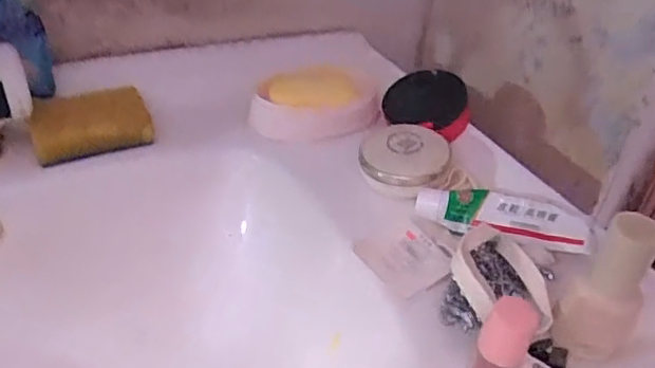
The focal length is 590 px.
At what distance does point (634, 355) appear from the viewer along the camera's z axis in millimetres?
354

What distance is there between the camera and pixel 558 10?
0.494 meters

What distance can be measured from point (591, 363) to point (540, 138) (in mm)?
254

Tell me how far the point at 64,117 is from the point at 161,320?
0.180m

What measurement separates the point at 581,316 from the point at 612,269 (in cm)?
3.4

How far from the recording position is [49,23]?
19.87 inches

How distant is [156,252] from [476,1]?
1.380ft

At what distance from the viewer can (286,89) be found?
51.9cm

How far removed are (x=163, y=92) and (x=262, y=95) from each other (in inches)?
3.52

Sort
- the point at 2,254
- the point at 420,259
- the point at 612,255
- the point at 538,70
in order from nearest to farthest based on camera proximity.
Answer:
1. the point at 612,255
2. the point at 420,259
3. the point at 2,254
4. the point at 538,70

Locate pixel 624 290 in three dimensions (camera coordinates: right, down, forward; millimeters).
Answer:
(163, 58, 323)

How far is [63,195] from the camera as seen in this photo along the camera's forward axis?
466 mm

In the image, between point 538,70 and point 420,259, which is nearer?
point 420,259

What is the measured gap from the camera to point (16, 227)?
458mm

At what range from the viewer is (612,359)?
350mm

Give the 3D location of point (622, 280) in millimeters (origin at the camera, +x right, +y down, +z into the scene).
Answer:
(161, 53, 321)

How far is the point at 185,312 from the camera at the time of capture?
48.6 centimetres

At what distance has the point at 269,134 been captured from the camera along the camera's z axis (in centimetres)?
51.7

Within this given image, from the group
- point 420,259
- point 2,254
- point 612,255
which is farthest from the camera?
point 2,254

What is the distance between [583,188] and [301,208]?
0.265 metres

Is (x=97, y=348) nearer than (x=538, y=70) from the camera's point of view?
Yes

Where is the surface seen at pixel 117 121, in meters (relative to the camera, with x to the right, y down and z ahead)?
(-0.169, -0.051, 0.475)

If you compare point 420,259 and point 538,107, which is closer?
point 420,259
